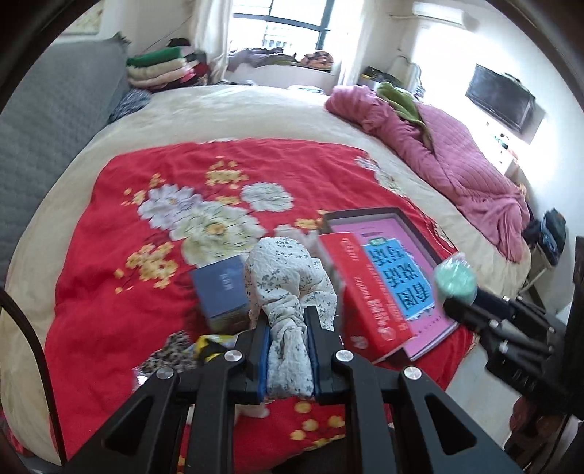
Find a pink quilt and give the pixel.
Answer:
(456, 153)

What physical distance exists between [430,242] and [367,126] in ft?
2.48

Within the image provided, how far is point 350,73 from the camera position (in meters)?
2.11

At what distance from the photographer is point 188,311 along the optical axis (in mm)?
289

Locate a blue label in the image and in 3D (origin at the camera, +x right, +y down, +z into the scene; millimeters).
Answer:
(398, 277), at (205, 43, 389)

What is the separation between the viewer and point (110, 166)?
0.41 meters

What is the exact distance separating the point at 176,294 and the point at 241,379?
10.62 inches

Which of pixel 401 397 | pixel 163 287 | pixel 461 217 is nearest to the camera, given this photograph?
pixel 401 397

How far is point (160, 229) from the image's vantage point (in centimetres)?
37.6

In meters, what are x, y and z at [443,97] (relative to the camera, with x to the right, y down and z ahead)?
(1.805, -1.862, 1.664)

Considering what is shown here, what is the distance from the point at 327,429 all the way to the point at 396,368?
138 mm

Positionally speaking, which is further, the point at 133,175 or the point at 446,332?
the point at 133,175

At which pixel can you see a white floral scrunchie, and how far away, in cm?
[285,277], 11.5 cm

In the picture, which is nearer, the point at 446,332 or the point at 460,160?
the point at 446,332

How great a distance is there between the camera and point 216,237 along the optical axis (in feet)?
1.21

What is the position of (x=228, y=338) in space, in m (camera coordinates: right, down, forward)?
(-0.075, 0.102, 0.252)

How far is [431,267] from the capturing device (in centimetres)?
42.8

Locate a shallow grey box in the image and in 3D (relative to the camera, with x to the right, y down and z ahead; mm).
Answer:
(365, 215), at (167, -87, 470)

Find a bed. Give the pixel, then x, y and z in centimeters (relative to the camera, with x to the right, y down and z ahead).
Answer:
(256,106), at (-17.3, -76.0, 95.2)

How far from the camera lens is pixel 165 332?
0.26 m

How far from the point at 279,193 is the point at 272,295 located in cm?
41.2

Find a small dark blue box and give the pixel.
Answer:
[223,288]

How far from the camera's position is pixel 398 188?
631 mm
